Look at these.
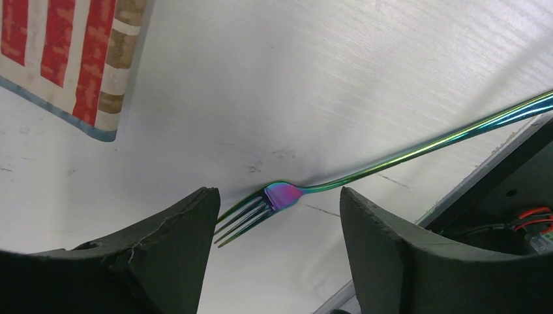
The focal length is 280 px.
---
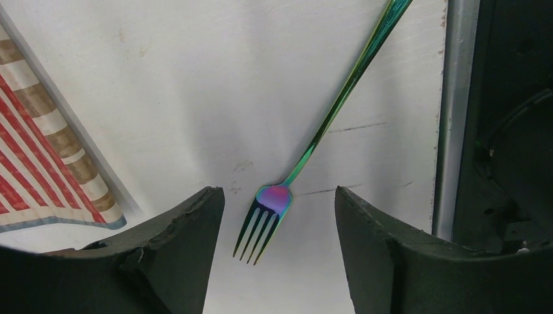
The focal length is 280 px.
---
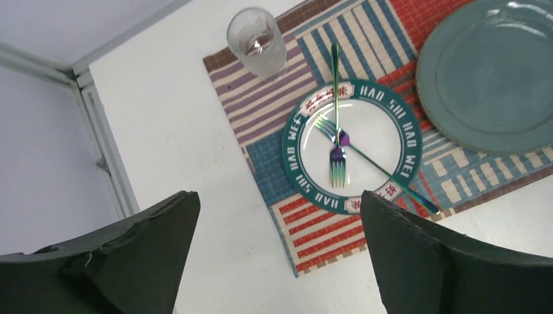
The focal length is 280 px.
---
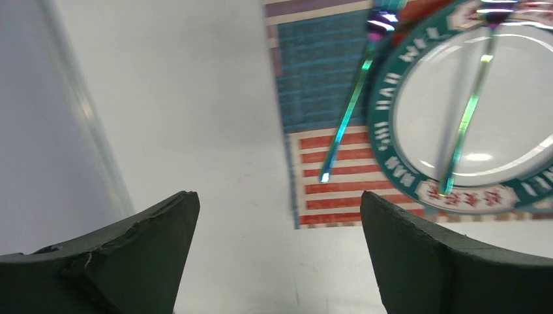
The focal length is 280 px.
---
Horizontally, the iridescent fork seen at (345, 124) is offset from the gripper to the right.
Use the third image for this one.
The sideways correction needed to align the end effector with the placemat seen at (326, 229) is 72 mm to the right.
